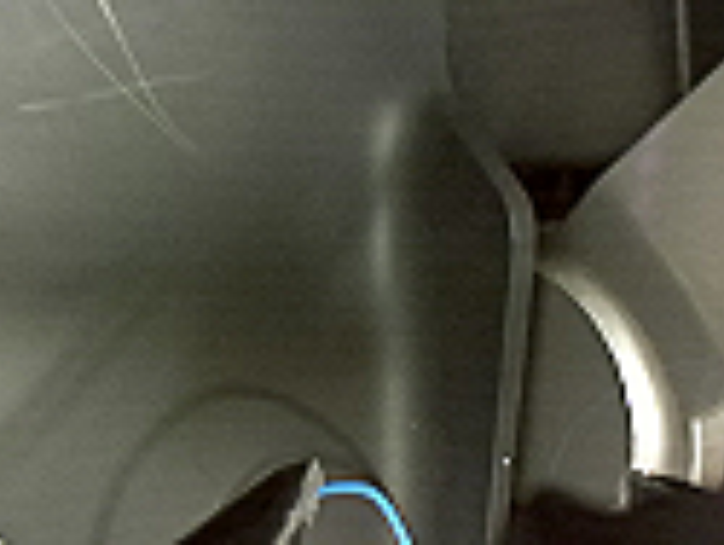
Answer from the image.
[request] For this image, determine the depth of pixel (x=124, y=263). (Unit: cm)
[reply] About 16.6 centimeters from the camera.
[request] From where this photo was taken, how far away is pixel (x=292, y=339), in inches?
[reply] Somewhere near 7.7 inches.
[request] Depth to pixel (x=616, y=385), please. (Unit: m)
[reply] 0.163 meters.
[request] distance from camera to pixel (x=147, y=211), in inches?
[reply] It's roughly 6.6 inches from the lens.
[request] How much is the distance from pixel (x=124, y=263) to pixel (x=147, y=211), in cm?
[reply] Looks like 1.8 centimeters.
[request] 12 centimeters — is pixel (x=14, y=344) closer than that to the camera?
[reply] Nope
